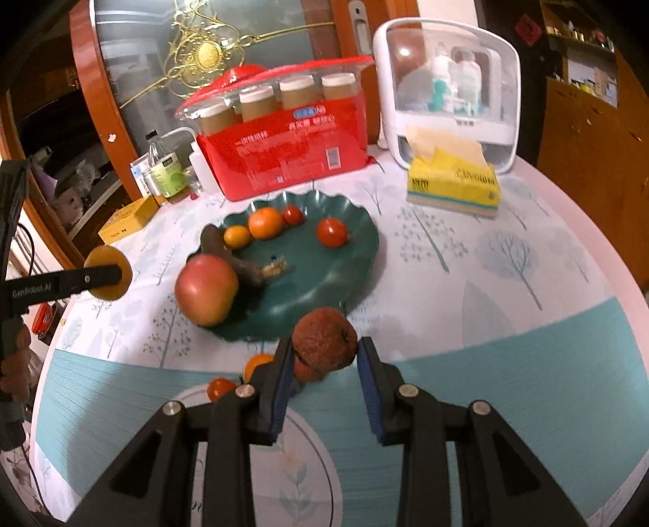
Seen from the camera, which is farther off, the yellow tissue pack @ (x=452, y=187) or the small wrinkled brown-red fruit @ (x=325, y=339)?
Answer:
The yellow tissue pack
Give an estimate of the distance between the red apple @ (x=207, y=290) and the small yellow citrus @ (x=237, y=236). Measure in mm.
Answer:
128 mm
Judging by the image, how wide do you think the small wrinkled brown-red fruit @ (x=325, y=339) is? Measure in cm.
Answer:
2.9 cm
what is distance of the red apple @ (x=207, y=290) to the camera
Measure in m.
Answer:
0.199 m
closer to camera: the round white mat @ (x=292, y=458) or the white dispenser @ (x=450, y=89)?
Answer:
The round white mat
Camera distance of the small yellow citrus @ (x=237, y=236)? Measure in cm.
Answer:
30.7 cm
